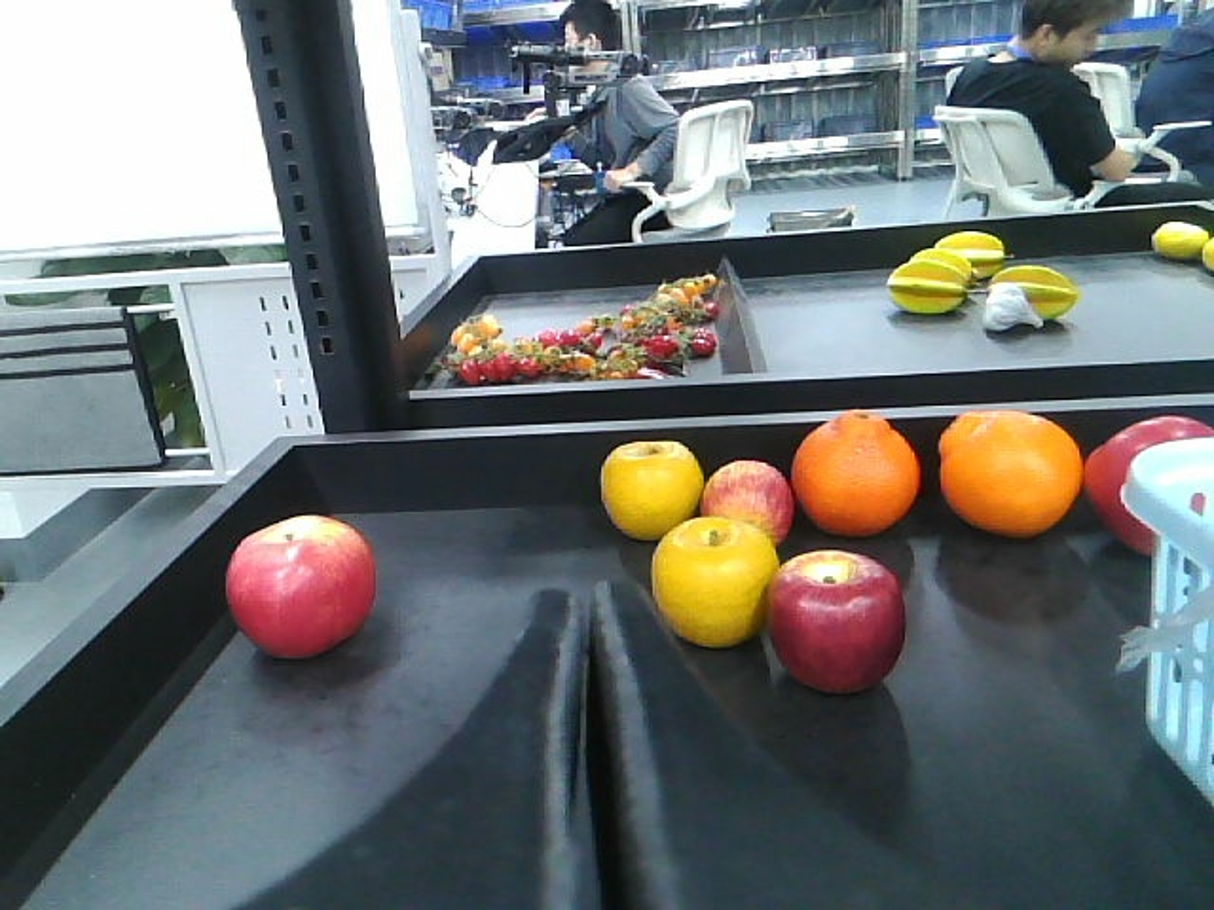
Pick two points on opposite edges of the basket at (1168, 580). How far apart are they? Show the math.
Actual size: about 15.3 cm
Edge pixels: (1168, 442), (1168, 755)
Apparent size = 755 - 442 = 313 px
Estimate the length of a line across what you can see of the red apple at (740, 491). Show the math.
Actual size: about 6.6 cm
Edge pixels: (710, 479), (793, 512)
Apparent size = sqrt((793 - 710)^2 + (512 - 479)^2) = 89 px
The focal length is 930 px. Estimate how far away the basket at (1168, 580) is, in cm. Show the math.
Distance = focal length * actual size / apparent size = 930 * 15.3 / 313 = 45.5 cm
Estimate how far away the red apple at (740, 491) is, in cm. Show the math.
Distance = focal length * actual size / apparent size = 930 * 6.6 / 89 = 69.0 cm
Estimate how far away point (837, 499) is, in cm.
70.6
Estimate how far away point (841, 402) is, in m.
0.89
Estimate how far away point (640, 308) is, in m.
1.32
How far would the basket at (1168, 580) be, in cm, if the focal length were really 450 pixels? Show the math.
Distance = focal length * actual size / apparent size = 450 * 15.3 / 313 = 22.0 cm
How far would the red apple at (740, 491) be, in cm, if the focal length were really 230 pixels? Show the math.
Distance = focal length * actual size / apparent size = 230 * 6.6 / 89 = 17.1 cm
